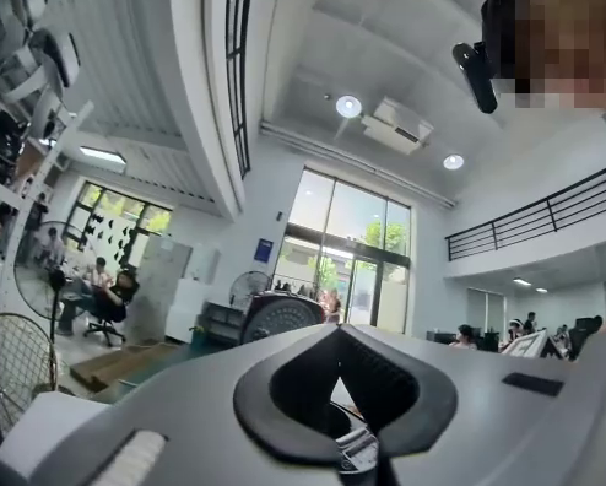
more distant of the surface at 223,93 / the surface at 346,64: The surface at 346,64.
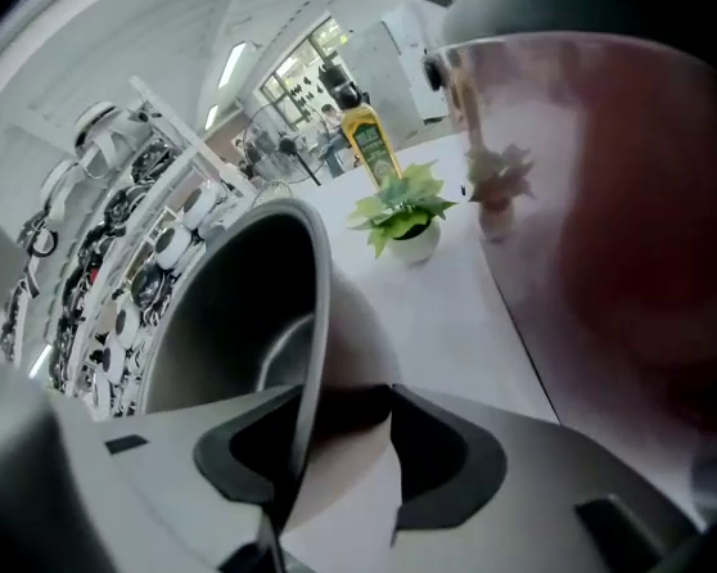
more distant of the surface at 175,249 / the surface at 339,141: The surface at 339,141.
